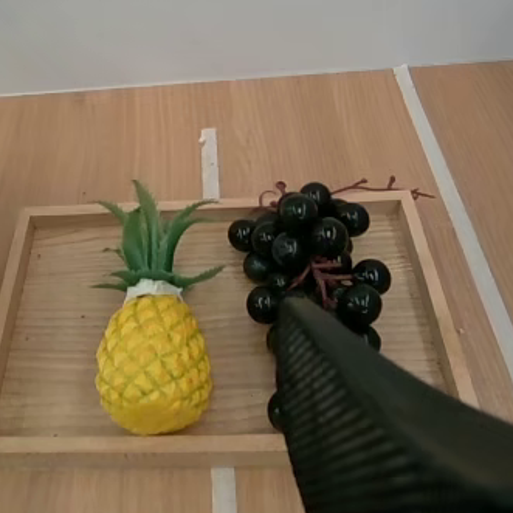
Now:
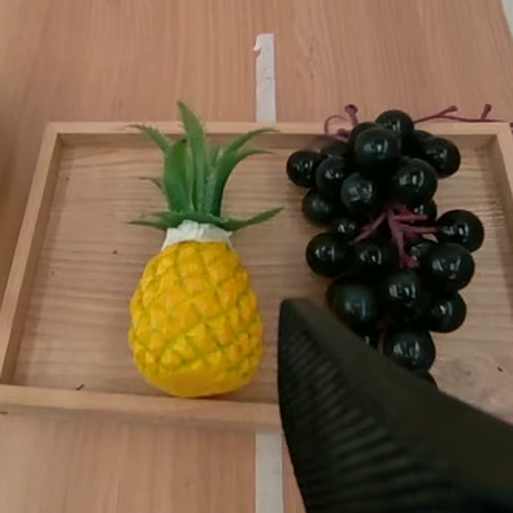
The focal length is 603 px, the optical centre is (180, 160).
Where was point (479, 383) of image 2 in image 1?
hidden
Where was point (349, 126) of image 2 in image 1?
[278, 198]
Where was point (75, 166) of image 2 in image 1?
[45, 245]
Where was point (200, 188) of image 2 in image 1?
[154, 251]
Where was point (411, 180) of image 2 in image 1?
[326, 234]
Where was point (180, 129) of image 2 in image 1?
[136, 204]
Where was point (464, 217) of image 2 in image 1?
[374, 265]
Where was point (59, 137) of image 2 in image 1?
[32, 219]
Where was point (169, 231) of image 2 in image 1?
[129, 290]
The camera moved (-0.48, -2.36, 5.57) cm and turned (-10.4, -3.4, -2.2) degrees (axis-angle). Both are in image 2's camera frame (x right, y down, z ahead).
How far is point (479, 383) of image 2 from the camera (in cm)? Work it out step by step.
Same point in image 1: hidden, so can't triangulate
Estimated depth ≈ 26.7 cm
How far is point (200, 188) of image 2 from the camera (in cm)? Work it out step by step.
Same point in image 1: (154, 251)
Lens distortion: small
Without the rotation = (154, 251) rotated by (10.4, 3.4, 2.2) degrees = (189, 140)
Shift in y = 140 − 188 = -48 px
Pixels from centre = 140 − 160 = -20 px
Depth = (focal length × move down − pixels from centre × move ahead) ÷ shift = (603 × (-2.36) − (-20) × 5.57) ÷ (-48) = (-1423.08 − (-111.4)) ÷ (-48) = -1311.68 ÷ (-48) = 27.3 cm
